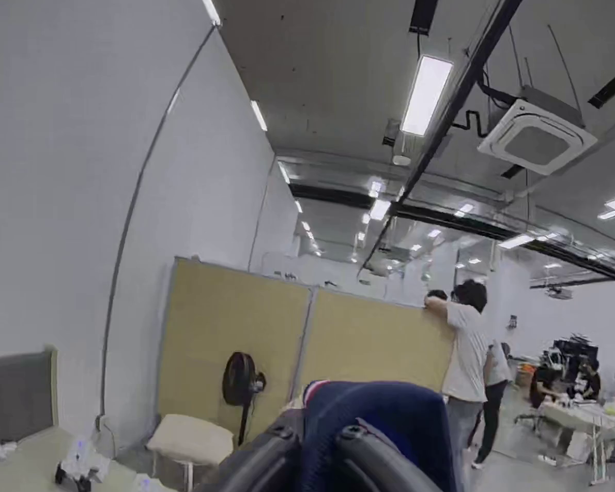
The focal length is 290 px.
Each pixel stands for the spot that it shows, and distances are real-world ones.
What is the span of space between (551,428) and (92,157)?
5.352 meters

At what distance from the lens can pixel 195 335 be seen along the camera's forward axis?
184.3 cm

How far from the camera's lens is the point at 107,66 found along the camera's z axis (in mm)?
1034

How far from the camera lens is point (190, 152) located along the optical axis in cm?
199.2

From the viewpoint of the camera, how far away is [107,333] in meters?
1.376

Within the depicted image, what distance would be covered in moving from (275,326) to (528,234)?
658.2 cm

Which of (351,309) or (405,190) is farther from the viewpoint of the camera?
(405,190)

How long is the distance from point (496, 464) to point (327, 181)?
630.3 cm

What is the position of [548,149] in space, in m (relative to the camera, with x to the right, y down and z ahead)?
(2.544, -1.144, 2.375)

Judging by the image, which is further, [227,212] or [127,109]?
[227,212]

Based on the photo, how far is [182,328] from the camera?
6.076 ft

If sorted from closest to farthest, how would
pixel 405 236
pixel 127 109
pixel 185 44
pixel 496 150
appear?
pixel 127 109 < pixel 185 44 < pixel 496 150 < pixel 405 236

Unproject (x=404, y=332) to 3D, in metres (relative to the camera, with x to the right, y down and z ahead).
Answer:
(0.617, 0.540, 1.739)

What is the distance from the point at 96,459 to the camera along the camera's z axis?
728 millimetres

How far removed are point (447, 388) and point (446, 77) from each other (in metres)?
2.549

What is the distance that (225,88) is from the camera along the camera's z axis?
2.252 m

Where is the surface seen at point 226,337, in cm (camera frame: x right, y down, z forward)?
(-54.7, 59.5, 184.0)

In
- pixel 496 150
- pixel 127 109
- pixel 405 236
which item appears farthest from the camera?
pixel 405 236

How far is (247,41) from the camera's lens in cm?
432.4

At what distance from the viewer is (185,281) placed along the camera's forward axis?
191.1 cm

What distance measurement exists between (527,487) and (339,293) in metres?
2.543

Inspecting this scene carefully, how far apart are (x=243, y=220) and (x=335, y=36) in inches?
129.61

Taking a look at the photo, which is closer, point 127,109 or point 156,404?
point 127,109
